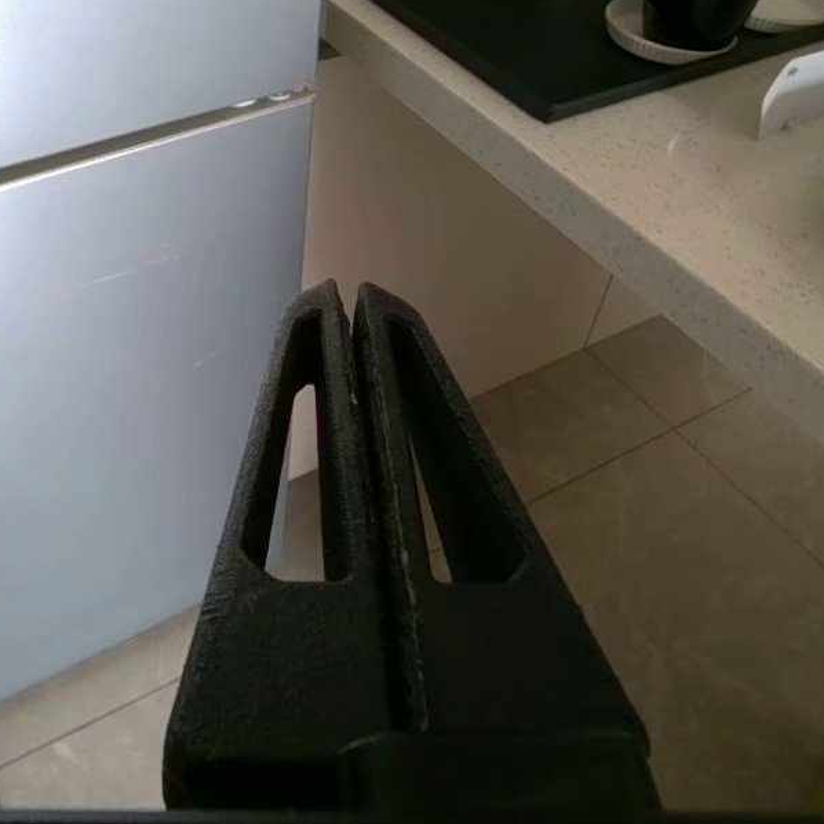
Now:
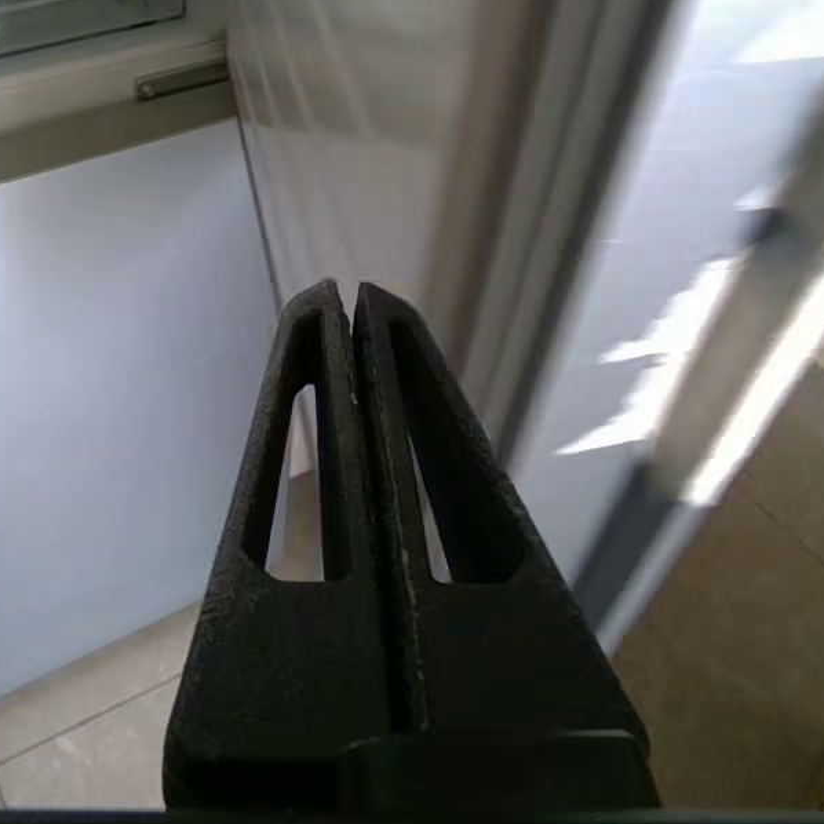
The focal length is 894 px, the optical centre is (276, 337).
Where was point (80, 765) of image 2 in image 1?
[78, 771]
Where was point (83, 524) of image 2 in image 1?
[80, 529]
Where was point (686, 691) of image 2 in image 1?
[687, 694]
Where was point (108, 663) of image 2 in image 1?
[106, 668]
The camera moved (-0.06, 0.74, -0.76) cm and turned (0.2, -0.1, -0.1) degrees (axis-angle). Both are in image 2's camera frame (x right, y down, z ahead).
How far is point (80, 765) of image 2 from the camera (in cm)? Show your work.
Match in image 1: (78, 771)
Lens distortion: small
With the camera's turn undone = (78, 771) rotated by (-0.2, 0.1, 0.1) degrees = (79, 774)
Shift in y = 774 - 765 = 9 px, too small to triangulate
Depth by eye: about 112.1 cm
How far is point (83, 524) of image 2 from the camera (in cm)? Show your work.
Match in image 1: (80, 529)
Lens distortion: small
With the camera's turn undone = (80, 529) rotated by (-0.2, 0.1, 0.1) degrees = (81, 532)
Shift in y = 532 - 524 = 8 px, too small to triangulate
Depth by eye: about 99.4 cm
